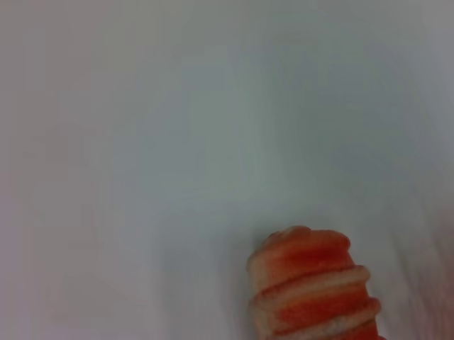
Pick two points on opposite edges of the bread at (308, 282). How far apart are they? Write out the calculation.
True size: about 5.1 cm
Edges: (251, 282), (365, 282)
Size in pixels = 365 - 251 = 114 px
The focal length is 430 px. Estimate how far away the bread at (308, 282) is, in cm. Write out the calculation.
Depth = focal length * true size / size in pixels = 430 * 5.1 / 114 = 19.2 cm
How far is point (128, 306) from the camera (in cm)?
20.0
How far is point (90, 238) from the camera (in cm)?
20.5
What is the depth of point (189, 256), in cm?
21.4
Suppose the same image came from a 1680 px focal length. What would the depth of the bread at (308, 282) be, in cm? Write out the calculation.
Depth = focal length * true size / size in pixels = 1680 * 5.1 / 114 = 75.2 cm
